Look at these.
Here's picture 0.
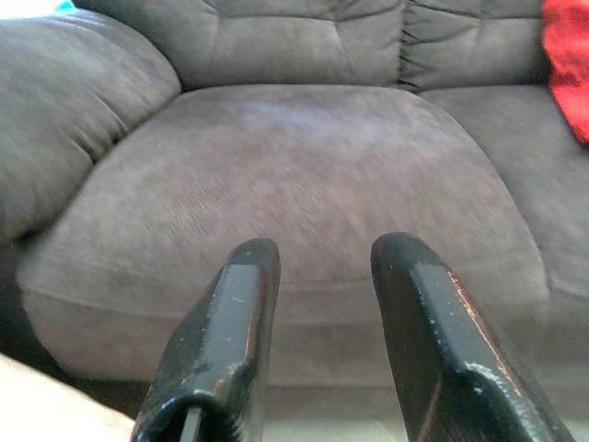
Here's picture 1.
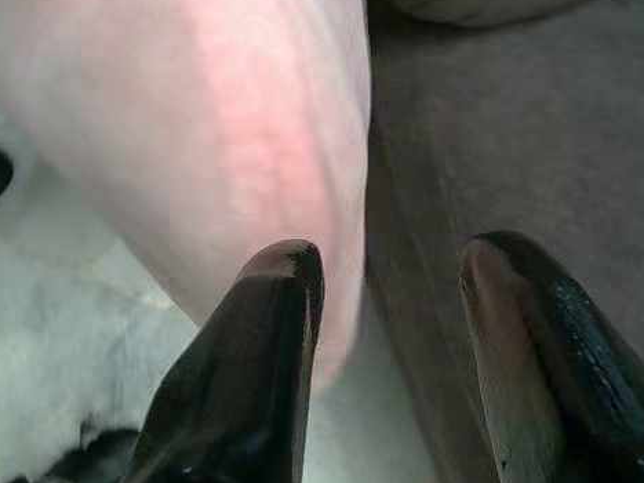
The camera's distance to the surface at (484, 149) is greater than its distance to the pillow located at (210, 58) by 0.197 m.
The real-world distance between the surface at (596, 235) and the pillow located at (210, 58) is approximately 0.263 m.
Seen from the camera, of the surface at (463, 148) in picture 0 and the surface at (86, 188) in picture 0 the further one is the surface at (463, 148) in picture 0.
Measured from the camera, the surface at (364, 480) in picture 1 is 0.692 m away.
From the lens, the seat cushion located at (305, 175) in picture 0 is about 0.389 m away.
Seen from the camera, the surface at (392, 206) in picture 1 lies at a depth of 0.381 m.
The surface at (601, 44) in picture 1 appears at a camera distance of 0.327 m.
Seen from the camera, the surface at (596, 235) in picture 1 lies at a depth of 0.314 m.
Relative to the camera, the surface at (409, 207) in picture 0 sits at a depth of 0.371 m.
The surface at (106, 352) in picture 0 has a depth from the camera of 0.369 m.
